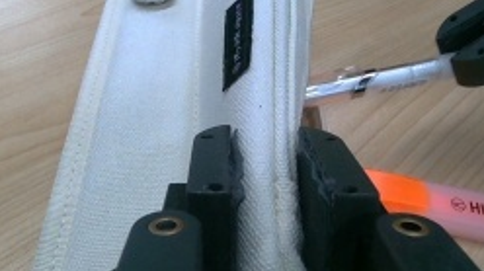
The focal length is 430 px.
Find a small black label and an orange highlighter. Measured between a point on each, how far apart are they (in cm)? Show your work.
Small black label: pixel (239, 12), depth ≈ 16.4 cm
Orange highlighter: pixel (481, 217), depth ≈ 20.1 cm
Difference across the image ≈ 14.2 cm
Depth difference = 20.1 - 16.4 = 3.7 cm
Straight-line distance = √(difference across the image² + depth difference²) = √(14.2² + 3.7²) = 14.7 cm
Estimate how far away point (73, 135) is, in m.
0.194
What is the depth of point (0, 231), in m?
0.173
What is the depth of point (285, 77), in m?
0.129
